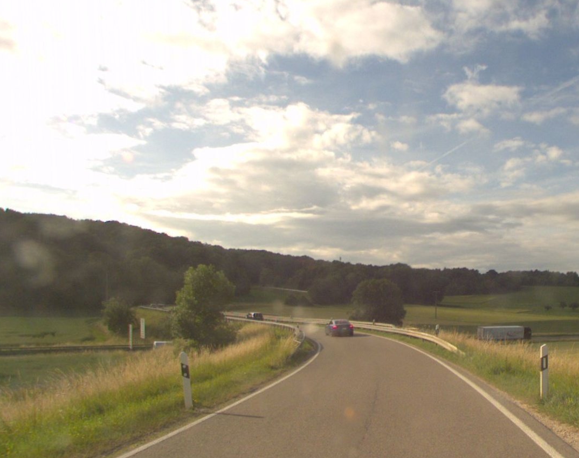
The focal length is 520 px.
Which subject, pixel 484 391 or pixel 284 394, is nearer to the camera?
pixel 484 391

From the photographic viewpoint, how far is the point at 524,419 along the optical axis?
6.87m

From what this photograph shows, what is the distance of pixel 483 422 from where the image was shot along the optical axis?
270 inches

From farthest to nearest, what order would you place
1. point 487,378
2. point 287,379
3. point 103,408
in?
point 287,379, point 487,378, point 103,408

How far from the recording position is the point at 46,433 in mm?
7851

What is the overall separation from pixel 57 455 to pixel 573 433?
6.32 m

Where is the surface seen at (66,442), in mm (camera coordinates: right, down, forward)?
(-2778, 2696, 6999)

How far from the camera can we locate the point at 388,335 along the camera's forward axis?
37.7 m

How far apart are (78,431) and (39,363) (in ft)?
218

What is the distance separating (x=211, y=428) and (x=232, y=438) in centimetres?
108

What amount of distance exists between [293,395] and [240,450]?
16.3 feet

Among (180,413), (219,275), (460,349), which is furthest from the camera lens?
(219,275)

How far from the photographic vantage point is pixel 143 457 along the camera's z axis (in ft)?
20.7

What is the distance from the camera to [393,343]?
29.1 m

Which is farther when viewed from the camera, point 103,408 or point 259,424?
point 103,408

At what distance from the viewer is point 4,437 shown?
7.59 m

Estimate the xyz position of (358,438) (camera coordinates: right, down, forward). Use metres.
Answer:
(0.87, 2.65, 6.37)

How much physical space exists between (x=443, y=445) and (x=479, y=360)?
30.6ft

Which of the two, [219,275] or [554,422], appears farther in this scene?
[219,275]

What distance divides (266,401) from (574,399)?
5893 mm

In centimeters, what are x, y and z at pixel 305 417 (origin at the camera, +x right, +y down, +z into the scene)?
(26, 298, 819)

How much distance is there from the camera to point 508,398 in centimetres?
869

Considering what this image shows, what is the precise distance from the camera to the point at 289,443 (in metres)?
6.39
